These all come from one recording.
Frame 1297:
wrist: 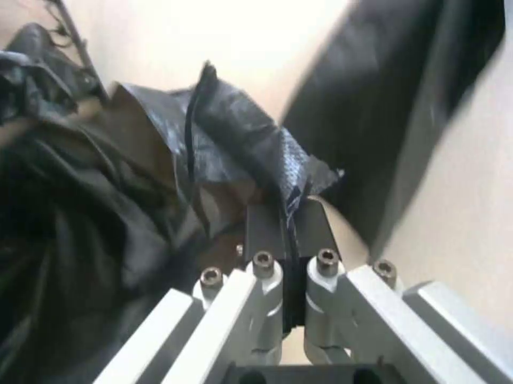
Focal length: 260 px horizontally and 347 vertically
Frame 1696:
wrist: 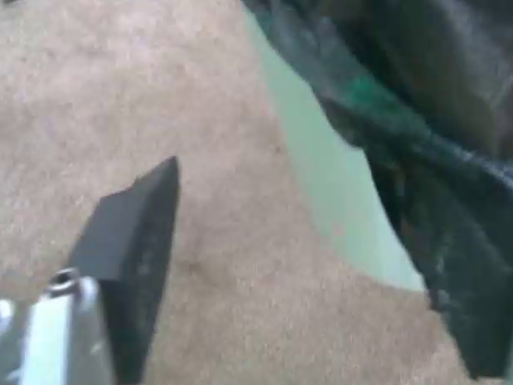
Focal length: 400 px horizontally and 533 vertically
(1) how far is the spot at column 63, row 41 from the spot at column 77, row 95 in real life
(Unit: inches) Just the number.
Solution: 4.4
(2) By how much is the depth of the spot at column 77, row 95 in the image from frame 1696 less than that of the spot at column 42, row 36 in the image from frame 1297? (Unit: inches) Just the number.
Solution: 3.5
